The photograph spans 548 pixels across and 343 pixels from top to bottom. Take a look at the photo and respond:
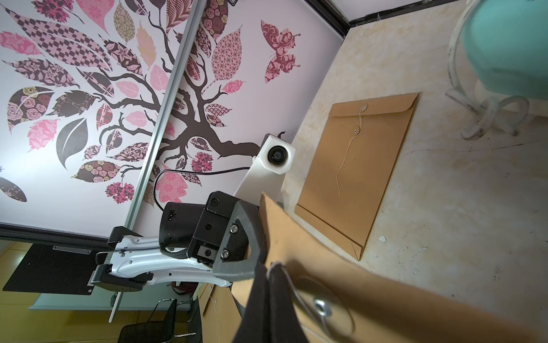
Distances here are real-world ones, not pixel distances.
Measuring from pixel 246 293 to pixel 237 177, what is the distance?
2.167ft

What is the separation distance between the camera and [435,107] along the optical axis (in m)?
0.36

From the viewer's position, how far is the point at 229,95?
678 millimetres

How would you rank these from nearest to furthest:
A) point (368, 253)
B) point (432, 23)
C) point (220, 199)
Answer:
point (220, 199) < point (368, 253) < point (432, 23)

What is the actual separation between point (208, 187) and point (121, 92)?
402 mm

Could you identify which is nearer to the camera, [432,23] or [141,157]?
[432,23]

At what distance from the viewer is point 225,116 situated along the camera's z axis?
698mm

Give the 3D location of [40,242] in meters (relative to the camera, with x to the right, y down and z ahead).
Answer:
(-0.745, 0.238, 0.629)

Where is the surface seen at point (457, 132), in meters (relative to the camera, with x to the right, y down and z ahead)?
(0.319, -0.050, 0.320)

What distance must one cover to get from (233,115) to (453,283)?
66.7 centimetres

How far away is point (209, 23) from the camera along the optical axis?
582mm

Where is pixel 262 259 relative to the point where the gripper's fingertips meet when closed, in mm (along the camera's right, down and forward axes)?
(-4, 8, 34)

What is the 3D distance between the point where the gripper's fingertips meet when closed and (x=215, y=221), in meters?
0.11

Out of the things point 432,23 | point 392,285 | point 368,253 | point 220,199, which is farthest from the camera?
point 432,23

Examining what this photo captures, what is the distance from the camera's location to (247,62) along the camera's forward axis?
25.89 inches

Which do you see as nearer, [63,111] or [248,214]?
[248,214]

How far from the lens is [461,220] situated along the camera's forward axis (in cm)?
28.5

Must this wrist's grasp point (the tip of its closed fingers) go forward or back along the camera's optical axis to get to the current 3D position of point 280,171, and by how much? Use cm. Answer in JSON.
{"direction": "forward", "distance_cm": 10.5}

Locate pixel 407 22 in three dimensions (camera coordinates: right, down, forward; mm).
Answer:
(345, -326, 470)

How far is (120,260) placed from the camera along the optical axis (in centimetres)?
34.0

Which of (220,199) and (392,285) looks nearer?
(392,285)

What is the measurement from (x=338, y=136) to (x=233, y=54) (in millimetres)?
420

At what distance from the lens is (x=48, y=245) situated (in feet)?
2.10

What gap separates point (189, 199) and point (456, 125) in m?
0.80

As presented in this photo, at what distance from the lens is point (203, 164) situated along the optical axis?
736mm

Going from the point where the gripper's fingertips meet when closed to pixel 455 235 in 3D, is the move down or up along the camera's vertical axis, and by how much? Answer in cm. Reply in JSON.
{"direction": "down", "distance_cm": 4.7}

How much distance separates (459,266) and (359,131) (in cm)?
30.4
